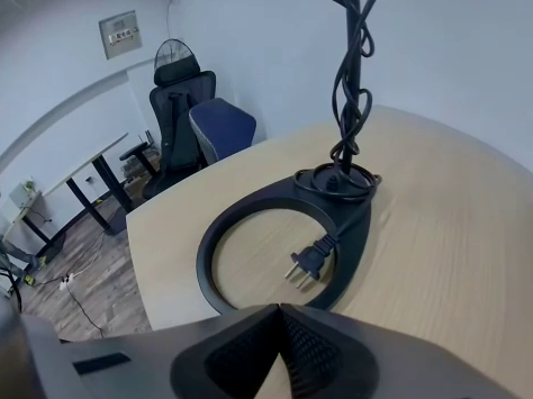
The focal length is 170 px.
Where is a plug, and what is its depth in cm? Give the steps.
Position in the image: (310, 260)
Opposite edges: (296, 253), (322, 266)
Size in the image = √((322 - 296)² + (266 - 253)²) = 29 px
True size ≈ 2.4 cm
Distance from the camera = focal length × true size / size in the image = 170 × 2.4 / 29 = 14.1 cm
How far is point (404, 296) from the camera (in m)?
0.12
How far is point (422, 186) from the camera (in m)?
0.22
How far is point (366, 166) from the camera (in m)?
0.26
